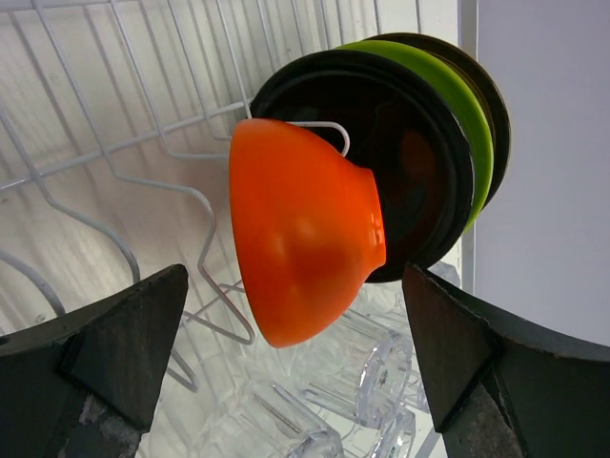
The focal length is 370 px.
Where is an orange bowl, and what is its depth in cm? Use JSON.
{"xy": [306, 210], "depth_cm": 14.1}
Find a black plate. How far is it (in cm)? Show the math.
Location: (388, 109)
Opposite edges: (311, 54), (446, 250)
Span in pixels = sqrt((446 - 311)^2 + (250 - 54)^2) = 238 px
Physical span ≈ 13.4 cm
Distance from the camera = focal length * physical span / span in pixels = 370 * 13.4 / 238 = 20.8 cm
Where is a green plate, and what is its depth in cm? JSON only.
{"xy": [439, 75], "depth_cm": 20.0}
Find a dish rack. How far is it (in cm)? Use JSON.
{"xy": [126, 94], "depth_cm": 19.7}
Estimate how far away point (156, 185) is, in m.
0.22
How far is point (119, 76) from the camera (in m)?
0.19
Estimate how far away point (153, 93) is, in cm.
20.8
